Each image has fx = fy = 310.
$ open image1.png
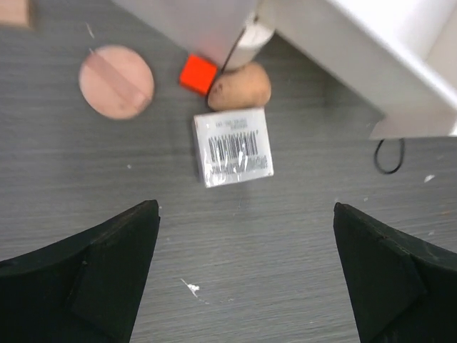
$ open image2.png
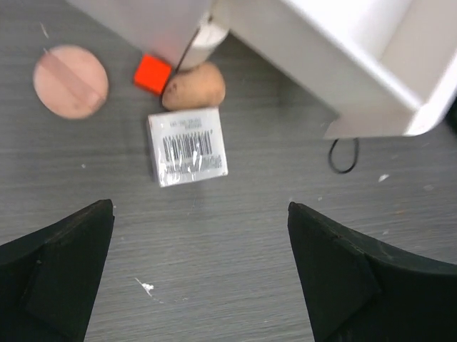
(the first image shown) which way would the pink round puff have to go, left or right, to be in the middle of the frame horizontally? right
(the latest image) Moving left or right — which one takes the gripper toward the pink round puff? left
